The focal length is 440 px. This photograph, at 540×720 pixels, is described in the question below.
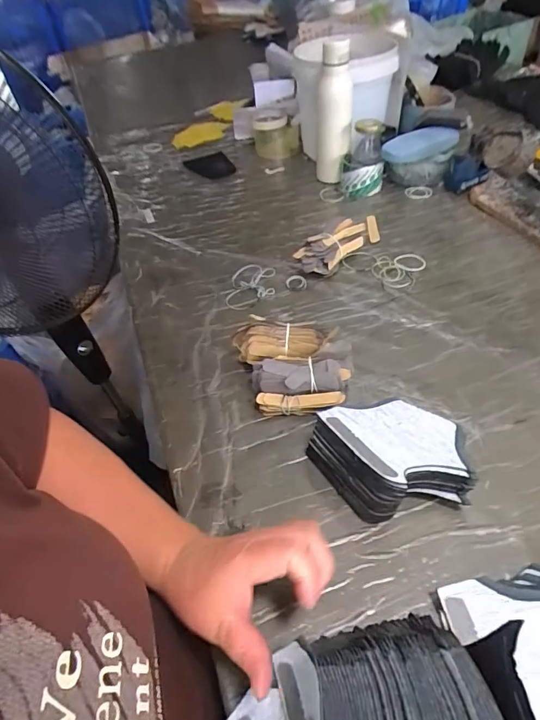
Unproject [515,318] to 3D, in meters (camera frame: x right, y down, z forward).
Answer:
(0.337, -0.056, 0.599)

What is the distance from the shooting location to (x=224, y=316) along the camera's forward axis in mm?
639

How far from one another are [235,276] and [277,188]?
1.025ft

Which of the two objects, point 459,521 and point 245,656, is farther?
point 459,521

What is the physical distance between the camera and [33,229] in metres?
0.58

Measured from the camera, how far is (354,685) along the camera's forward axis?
26.7cm

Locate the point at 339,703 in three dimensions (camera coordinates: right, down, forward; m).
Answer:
(0.042, 0.207, 0.263)

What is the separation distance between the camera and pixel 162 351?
0.60 meters

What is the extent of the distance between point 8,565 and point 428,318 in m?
0.55

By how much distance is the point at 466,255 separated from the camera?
27.71 inches

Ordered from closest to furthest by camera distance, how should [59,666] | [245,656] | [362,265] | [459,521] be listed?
[59,666], [245,656], [459,521], [362,265]

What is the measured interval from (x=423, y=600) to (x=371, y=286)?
43.5 centimetres

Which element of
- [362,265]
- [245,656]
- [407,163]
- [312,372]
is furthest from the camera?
[407,163]

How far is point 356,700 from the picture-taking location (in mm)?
259

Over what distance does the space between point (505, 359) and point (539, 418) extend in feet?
0.29

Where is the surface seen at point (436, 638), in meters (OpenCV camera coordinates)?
(0.106, 0.176, 0.276)

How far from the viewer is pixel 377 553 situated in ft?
1.32

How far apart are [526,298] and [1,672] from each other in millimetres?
688

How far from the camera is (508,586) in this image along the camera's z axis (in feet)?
1.16

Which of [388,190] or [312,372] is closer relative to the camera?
[312,372]

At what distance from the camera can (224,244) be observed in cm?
77.7

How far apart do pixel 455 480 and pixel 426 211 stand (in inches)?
22.70

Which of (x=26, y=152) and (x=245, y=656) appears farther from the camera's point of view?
(x=26, y=152)
